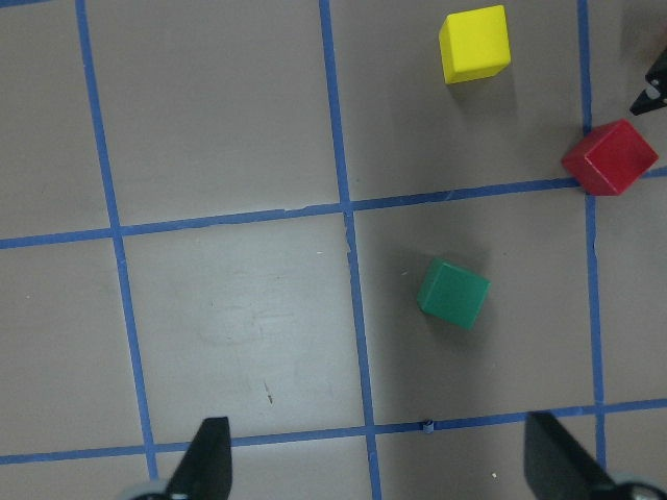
> When swapping the red block at [612, 156] and the green block at [452, 292], which object travels toward the left of the frame: the green block at [452, 292] or the red block at [612, 156]?
A: the red block B: the green block
A: the red block
> Which side edge of the frame is the green block at [452, 292] farthest from: left or right?
A: right B: left
B: left
> Suppose a light puff of air blows the red block at [612, 156] slightly toward the camera's right. Do the red block at [612, 156] and the yellow block at [473, 36] end up closer together or further apart?
A: further apart B: closer together
A: further apart
